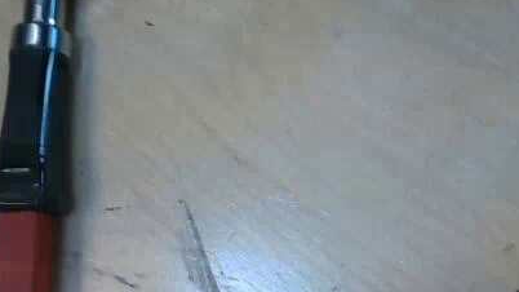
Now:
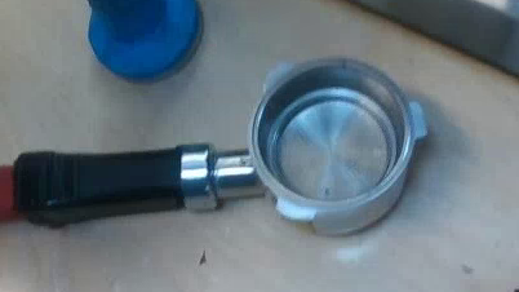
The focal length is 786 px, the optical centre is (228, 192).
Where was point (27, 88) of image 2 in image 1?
out of view
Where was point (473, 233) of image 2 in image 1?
out of view
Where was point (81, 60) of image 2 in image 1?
out of view
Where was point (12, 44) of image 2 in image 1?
out of view
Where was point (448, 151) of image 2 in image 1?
out of view
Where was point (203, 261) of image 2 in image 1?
out of view
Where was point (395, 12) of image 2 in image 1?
out of view
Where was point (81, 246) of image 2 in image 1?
out of view
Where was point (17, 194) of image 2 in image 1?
out of view
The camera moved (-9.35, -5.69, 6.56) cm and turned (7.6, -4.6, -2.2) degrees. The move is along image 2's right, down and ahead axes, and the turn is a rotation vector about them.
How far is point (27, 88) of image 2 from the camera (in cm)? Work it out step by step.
In image 1: out of view, so can't triangulate
Depth ≈ 36.4 cm
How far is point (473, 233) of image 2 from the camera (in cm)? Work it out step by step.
In image 1: out of view, so can't triangulate
Depth ≈ 29.8 cm
